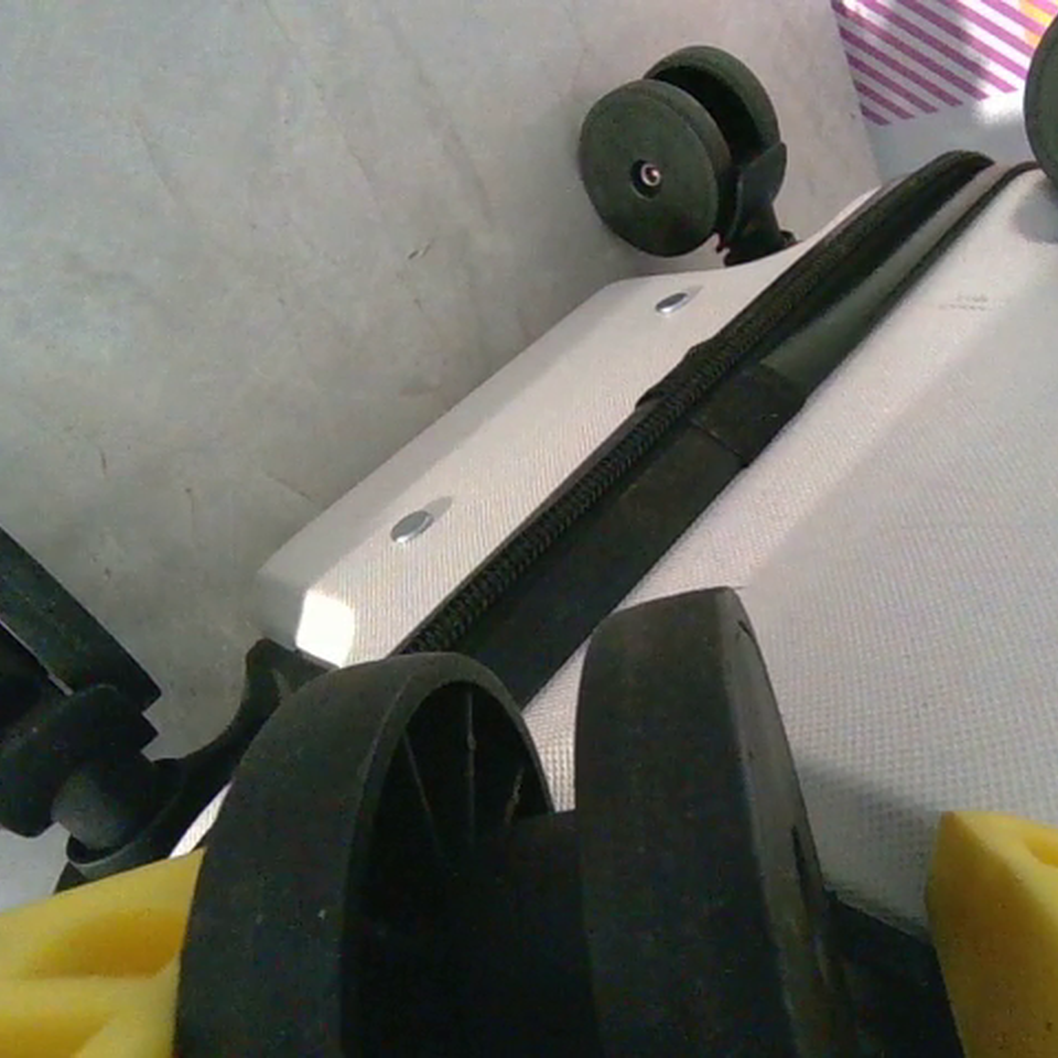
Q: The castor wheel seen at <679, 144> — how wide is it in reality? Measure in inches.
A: 2.7 inches
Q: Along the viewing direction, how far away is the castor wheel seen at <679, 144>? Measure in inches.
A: 10.4 inches
